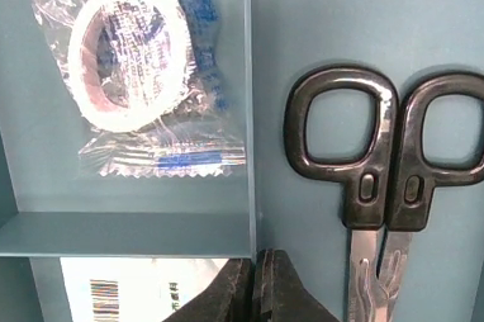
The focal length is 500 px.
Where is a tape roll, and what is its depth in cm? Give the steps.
Location: (157, 95)
Opposite edges: (69, 50), (190, 50)
Size in the image = 190 − 69 = 121 px
True size ≈ 3.1 cm
Depth = focal length × true size / size in the image = 500 × 3.1 / 121 = 12.8 cm
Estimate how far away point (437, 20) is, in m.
0.130
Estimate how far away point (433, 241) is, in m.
0.157
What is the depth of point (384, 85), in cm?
13.2
